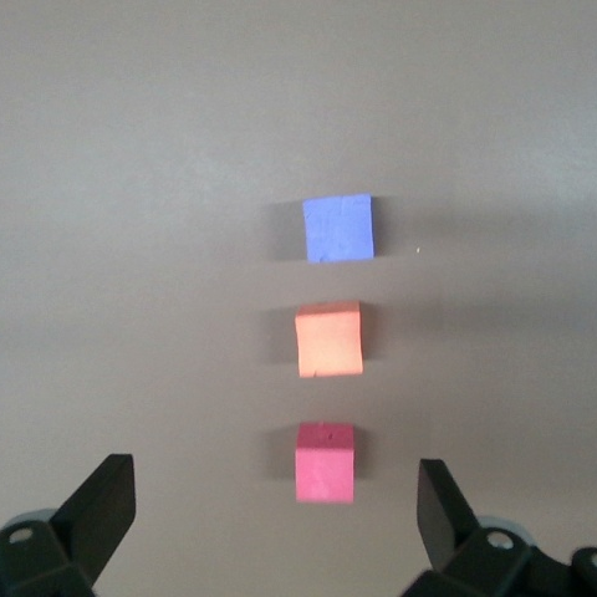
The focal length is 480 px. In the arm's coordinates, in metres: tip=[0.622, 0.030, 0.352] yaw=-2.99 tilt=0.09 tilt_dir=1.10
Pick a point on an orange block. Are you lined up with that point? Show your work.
Orange block: at (330, 338)
Going straight down, the gripper lands at: (314, 316)
Gap right in the image ≈ 0.015 m
Gap up in the image ≈ -0.022 m
Image right, in the arm's axes = (cos(yaw), sin(yaw)) = (cos(-2.99), sin(-2.99)) = (-0.989, -0.151)
Image up, in the arm's axes = (-sin(yaw), cos(yaw)) = (0.151, -0.989)
Move = gap right * image right + gap up * image up = 0.015 * (-0.989, -0.151) + (-0.022) * (0.151, -0.989) = (-0.018, 0.019) m
Target = tip + move = (0.622, 0.030) + (-0.018, 0.019) = (0.604, 0.049) m
Distance to move = sqrt((-0.018)^2 + 0.019^2) = 0.026 m
Lined up (within 0.02 m)? 0.026 >= 0.02, so no
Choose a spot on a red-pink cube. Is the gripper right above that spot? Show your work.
Red-pink cube: at (325, 460)
Going straight down, the gripper lands at: (314, 316)
Gap right in the image ≈ 0.008 m
Gap up in the image ≈ -0.152 m
Image right, in the arm's axes = (cos(yaw), sin(yaw)) = (cos(-2.99), sin(-2.99)) = (-0.989, -0.151)
Image up, in the arm's axes = (-sin(yaw), cos(yaw)) = (0.151, -0.989)
Move = gap right * image right + gap up * image up = 0.008 * (-0.989, -0.151) + (-0.152) * (0.151, -0.989) = (-0.031, 0.149) m
Target = tip + move = (0.622, 0.030) + (-0.031, 0.149) = (0.591, 0.179) m
Distance to move = sqrt((-0.031)^2 + 0.149^2) = 0.152 m
Lined up (within 0.02 m)? 0.152 >= 0.02, so no
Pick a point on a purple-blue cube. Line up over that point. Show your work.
Purple-blue cube: at (337, 226)
Going straight down, the gripper lands at: (314, 316)
Gap right in the image ≈ 0.023 m
Gap up in the image ≈ 0.084 m
Image right, in the arm's axes = (cos(yaw), sin(yaw)) = (cos(-2.99), sin(-2.99)) = (-0.989, -0.151)
Image up, in the arm's axes = (-sin(yaw), cos(yaw)) = (0.151, -0.989)
Move = gap right * image right + gap up * image up = 0.023 * (-0.989, -0.151) + 0.084 * (0.151, -0.989) = (-0.010, -0.087) m
Target = tip + move = (0.622, 0.030) + (-0.010, -0.087) = (0.612, -0.057) m
Distance to move = sqrt((-0.010)^2 + (-0.087)^2) = 0.088 m
Already lined up (within 0.02 m)? 0.088 >= 0.02, so no
